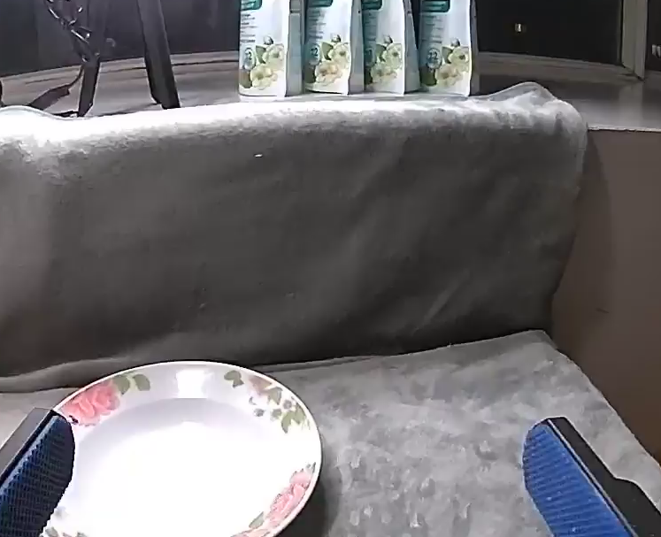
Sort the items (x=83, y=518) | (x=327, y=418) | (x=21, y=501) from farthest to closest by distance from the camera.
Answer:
(x=327, y=418), (x=83, y=518), (x=21, y=501)

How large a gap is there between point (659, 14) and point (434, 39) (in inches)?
43.66

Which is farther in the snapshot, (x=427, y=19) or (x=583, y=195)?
(x=427, y=19)

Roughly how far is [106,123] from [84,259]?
9.9 centimetres

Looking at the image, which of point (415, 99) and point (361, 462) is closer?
point (361, 462)

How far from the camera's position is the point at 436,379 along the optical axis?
40.7 cm

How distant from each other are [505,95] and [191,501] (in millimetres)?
399

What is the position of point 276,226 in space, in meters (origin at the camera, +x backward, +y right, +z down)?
(-0.389, -0.038, -0.030)

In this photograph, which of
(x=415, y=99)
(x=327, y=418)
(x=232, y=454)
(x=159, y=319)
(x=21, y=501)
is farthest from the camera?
(x=415, y=99)

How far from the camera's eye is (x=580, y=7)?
1.156 metres

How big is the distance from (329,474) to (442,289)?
18.3cm

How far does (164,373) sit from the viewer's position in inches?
14.61

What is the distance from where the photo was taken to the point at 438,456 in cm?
33.4

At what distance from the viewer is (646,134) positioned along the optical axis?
0.425 meters

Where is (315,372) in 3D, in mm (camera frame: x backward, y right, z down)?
(-420, -11, 80)

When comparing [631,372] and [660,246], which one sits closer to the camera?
[660,246]

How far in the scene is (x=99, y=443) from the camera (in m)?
0.321

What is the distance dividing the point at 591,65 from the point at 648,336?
947mm

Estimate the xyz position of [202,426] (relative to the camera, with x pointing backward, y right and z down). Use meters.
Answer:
(-0.347, -0.085, 0.106)

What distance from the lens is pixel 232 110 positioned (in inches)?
14.99

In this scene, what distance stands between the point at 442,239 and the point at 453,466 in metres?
0.174

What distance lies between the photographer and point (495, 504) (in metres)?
0.293

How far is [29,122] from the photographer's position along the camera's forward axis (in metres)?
0.348
